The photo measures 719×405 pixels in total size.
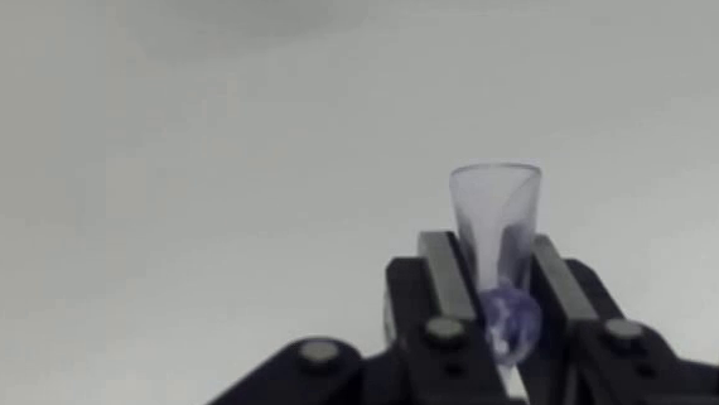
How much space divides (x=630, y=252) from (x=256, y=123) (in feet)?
0.35

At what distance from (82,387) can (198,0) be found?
119mm

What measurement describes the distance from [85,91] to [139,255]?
1.86 inches

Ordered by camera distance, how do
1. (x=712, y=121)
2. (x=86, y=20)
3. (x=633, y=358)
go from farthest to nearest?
1. (x=712, y=121)
2. (x=86, y=20)
3. (x=633, y=358)

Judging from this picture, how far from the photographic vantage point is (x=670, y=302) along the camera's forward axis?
0.25m

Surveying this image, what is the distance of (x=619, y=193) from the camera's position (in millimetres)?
232

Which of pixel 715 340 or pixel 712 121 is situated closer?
pixel 712 121

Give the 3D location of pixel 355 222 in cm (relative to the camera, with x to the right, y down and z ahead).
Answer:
(-0.1, 0.5, 23.1)

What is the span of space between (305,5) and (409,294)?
88mm

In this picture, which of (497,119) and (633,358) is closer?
(633,358)

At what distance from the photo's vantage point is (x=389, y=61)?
0.21 metres

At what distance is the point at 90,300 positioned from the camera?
0.24 meters

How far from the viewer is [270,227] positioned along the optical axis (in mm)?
230

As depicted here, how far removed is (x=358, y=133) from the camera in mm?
220

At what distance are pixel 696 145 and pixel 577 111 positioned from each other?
0.03 m

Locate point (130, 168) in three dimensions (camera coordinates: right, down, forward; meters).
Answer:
(-0.059, -0.009, 0.220)

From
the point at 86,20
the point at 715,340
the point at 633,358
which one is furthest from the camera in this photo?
the point at 715,340

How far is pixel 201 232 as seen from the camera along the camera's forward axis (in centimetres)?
22.9

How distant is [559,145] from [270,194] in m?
0.08

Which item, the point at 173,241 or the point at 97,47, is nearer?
the point at 97,47

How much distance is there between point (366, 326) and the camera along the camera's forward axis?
245 mm

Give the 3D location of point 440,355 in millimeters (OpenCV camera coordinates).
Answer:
(11, 21, 121)

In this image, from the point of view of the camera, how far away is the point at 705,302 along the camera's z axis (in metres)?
0.25
